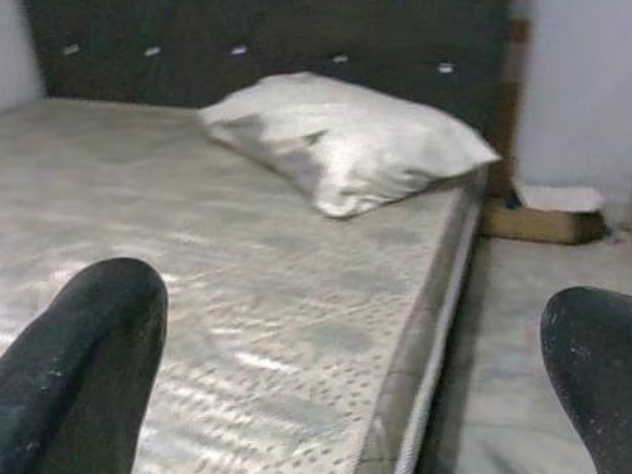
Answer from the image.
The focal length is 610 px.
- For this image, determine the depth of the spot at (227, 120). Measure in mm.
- 1407 millimetres
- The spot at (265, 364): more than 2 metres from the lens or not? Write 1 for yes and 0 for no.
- 0
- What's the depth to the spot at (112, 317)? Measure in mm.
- 80 millimetres
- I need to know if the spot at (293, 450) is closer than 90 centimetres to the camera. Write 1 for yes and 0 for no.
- 1
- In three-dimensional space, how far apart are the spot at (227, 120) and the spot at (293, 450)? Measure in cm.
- 95.0 centimetres
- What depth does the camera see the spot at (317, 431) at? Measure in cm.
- 63.3 centimetres
